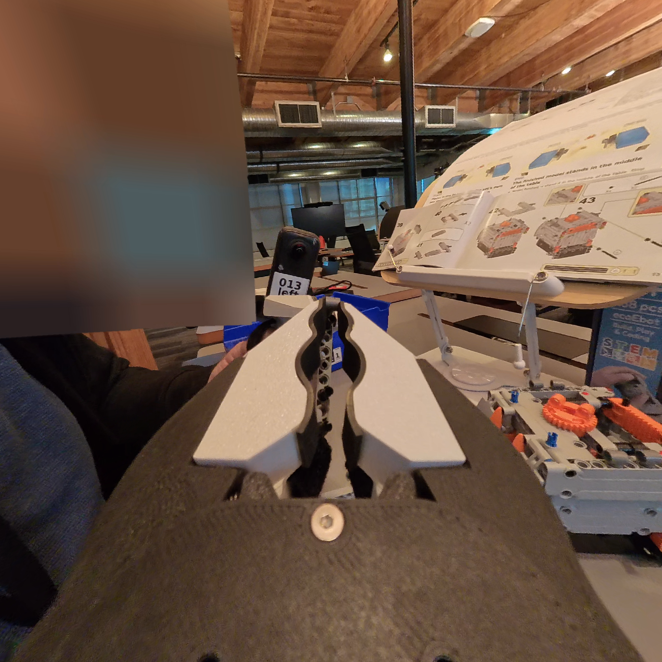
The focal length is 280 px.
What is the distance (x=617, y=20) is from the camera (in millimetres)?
3700

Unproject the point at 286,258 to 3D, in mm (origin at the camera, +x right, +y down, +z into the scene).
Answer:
(-47, -76, 293)

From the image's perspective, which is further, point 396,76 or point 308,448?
point 396,76

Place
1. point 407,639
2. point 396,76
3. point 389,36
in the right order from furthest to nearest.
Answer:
point 396,76 > point 389,36 > point 407,639

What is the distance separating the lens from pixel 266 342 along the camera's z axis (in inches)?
3.97

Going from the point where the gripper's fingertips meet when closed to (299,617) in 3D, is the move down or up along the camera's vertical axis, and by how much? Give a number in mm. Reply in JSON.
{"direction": "down", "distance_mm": 55}

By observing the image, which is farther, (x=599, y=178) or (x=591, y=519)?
(x=599, y=178)

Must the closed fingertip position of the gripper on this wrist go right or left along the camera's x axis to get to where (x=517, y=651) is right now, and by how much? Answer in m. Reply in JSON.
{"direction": "right", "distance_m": 0.024}

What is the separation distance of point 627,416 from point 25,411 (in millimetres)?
442

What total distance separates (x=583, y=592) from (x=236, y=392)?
81 mm

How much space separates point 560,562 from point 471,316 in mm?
739

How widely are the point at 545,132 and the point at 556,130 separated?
0.044 feet

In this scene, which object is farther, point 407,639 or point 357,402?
point 357,402

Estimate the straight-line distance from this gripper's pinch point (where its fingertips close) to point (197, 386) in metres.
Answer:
0.241

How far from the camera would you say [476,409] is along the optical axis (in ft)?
0.250

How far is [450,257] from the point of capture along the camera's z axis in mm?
372

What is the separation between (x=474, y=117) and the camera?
498.4cm

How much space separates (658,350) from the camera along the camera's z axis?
283 mm

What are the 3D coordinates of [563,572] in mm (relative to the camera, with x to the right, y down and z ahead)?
(39, 41, 47)

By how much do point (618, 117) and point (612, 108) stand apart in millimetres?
31

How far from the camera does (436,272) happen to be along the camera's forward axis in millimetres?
368

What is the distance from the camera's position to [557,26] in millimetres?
3479

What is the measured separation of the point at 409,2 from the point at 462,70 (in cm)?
513.7

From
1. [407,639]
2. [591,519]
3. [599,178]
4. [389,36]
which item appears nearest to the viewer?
[407,639]

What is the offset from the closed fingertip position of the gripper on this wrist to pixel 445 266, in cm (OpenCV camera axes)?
(15.2, -7.1, 21.9)

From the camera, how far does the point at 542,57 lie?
14.813 feet

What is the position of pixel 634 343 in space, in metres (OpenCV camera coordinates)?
(0.327, 0.014, 0.299)
